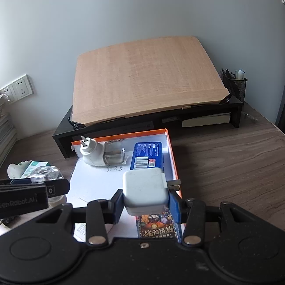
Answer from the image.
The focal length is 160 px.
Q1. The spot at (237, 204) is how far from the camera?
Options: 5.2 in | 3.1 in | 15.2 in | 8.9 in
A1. 8.9 in

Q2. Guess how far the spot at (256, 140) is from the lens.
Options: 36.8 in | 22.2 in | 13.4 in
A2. 13.4 in

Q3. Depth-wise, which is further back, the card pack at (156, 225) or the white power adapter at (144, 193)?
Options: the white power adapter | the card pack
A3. the card pack

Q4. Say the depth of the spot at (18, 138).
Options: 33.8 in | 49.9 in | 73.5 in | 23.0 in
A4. 23.0 in

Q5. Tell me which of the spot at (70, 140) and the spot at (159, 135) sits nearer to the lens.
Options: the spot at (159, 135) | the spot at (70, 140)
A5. the spot at (159, 135)

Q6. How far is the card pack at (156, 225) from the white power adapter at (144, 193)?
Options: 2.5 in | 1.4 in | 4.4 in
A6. 4.4 in

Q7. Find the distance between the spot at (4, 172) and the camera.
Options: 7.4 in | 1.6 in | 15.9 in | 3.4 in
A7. 15.9 in

